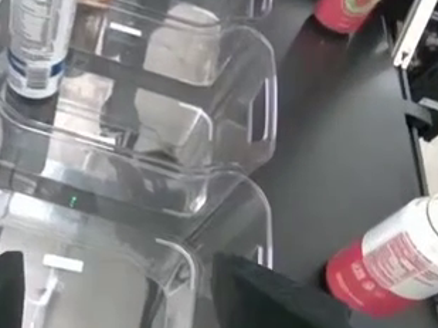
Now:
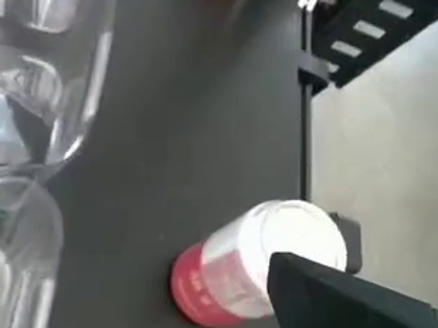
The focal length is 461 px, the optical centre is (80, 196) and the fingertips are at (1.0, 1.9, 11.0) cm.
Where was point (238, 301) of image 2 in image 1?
[403, 280]
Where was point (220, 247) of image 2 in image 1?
[383, 235]
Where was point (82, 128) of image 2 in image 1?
[269, 140]
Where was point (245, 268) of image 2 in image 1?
[415, 246]
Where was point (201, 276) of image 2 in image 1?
[364, 264]
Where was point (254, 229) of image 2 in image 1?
[419, 214]
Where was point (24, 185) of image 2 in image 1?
[234, 176]
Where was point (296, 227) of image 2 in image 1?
out of view
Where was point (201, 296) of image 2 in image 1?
[364, 282]
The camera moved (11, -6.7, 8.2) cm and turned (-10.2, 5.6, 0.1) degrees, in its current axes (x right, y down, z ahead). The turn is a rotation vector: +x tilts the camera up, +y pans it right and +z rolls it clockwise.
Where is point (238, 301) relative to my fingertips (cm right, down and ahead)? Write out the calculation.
Match in image 1: (403, 280)
Lens distortion: small
Without the rotation = (403, 280) rotated by (10.2, -5.6, -0.1) degrees = (336, 194)
Disparity in y = 194 − 301 = -107 px
Pixels from centre = 194 − 196 = -2 px
Depth = (focal length × move down − pixels from centre × move ahead) / disparity = (461 × (-6.7) − (-2) × 8.2) / (-107) = (-3088.7 − (-16.4)) / (-107) = -3072.3 / (-107) = 28.7 cm
Right of the camera = (x − centre x) × depth / focal length = (238 − 80) × 28.7 / 461 = 9.8 cm
Down from the camera = (y − centre y) × depth / focal length = (301 − 196) × 28.7 / 461 = 6.5 cm
Offset = (right, down, depth) − fingertips = (9.8, 6.5, 28.7) − (1.0, 1.9, 11.0) = (8.8, 4.6, 17.7) cm
Between the fingers? no
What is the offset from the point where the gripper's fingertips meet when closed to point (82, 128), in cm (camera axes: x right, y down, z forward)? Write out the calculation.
Match in image 1: (269, 140)
Lens distortion: small
Without the rotation = (269, 140) rotated by (10.2, -5.6, -0.1) degrees = (224, 57)
Disparity in x = 224 − 82 = 142 px
Pixels from centre = 224 − 80 = 144 px
Depth = (focal length × move right − pixels from centre × move ahead) / disparity = (461 × 11 − 144 × 8.2) / 142 = (5071 − 1180.8) / 142 = 3890.2 / 142 = 27.4 cm
Right of the camera = (x − centre x) × depth / focal length = (82 − 80) × 27.4 / 461 = 0.1 cm
Down from the camera = (y − centre y) × depth / focal length = (128 − 196) × 27.4 / 461 = -4.0 cm
Offset = (right, down, depth) − fingertips = (0.1, -4.0, 27.4) − (1.0, 1.9, 11.0) = (-0.9, -5.9, 16.4) cm
Between the fingers? no
